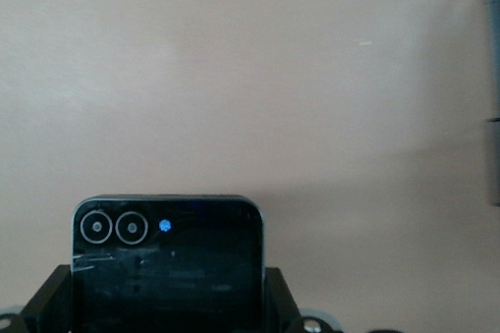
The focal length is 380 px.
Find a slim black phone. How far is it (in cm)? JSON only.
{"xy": [167, 267], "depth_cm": 14.1}
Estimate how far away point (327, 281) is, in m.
0.377
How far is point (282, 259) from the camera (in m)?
0.372
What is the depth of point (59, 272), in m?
0.144
